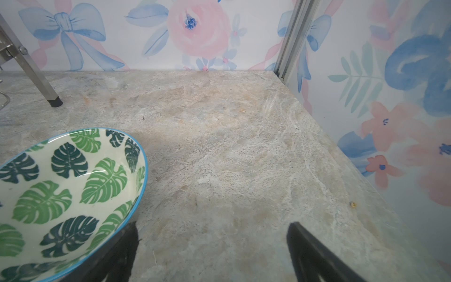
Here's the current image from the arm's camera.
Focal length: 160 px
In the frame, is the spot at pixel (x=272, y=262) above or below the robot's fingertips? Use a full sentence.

In the frame, the spot at pixel (x=272, y=262) is below the robot's fingertips.

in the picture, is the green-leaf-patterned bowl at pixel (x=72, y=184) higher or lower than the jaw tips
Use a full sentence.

The green-leaf-patterned bowl at pixel (x=72, y=184) is higher in the picture.

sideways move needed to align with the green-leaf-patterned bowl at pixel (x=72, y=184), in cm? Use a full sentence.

With respect to the gripper tips, the lateral displacement of the green-leaf-patterned bowl at pixel (x=72, y=184) is 14.8 cm left.

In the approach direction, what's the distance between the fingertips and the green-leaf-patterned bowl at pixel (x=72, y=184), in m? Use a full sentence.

The forward distance from the fingertips along the gripper's pointing direction to the green-leaf-patterned bowl at pixel (x=72, y=184) is 0.071 m.

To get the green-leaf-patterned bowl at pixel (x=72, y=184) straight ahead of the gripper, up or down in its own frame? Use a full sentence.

For pointing at the green-leaf-patterned bowl at pixel (x=72, y=184), the required vertical shift in the end effector's frame is down.

